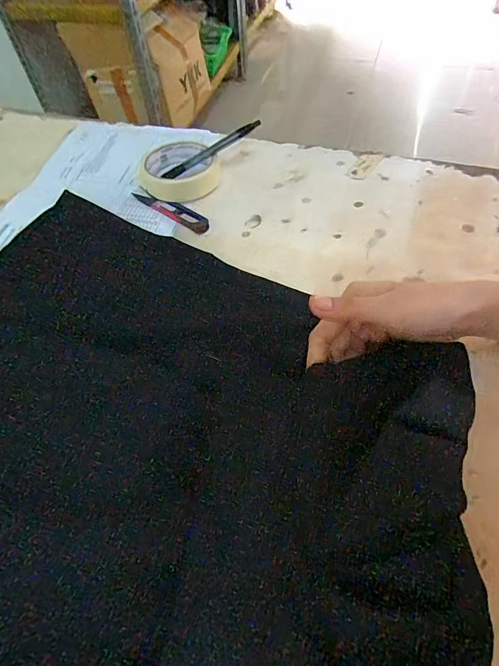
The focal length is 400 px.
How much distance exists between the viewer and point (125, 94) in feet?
4.76

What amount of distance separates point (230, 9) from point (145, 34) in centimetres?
101.0

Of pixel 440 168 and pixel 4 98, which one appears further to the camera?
pixel 4 98

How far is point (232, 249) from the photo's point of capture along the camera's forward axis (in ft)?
1.36

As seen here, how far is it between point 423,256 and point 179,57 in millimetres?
1518

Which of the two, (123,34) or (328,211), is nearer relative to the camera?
(328,211)

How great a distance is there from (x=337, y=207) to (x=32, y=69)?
1.51m

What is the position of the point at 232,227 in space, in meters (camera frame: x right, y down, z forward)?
(-0.018, -0.116, 0.436)

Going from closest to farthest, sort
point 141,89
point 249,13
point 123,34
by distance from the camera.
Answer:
point 123,34
point 141,89
point 249,13

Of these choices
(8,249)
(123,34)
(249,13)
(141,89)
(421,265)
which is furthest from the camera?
(249,13)

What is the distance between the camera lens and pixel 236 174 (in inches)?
18.95

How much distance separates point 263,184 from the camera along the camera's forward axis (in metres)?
0.47

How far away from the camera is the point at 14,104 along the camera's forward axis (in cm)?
145.6

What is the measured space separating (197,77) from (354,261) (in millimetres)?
1589

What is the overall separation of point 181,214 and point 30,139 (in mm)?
317

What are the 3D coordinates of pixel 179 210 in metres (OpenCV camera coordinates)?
(-0.078, -0.137, 0.446)

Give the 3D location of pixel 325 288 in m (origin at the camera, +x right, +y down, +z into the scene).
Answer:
(0.072, -0.043, 0.381)

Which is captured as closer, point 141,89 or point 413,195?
point 413,195

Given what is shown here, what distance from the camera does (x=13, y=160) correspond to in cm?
55.2

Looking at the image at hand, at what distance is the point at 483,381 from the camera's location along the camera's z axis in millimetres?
321

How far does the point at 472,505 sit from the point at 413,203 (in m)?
0.30

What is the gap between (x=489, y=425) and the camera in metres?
0.30

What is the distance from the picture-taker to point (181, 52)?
4.918ft
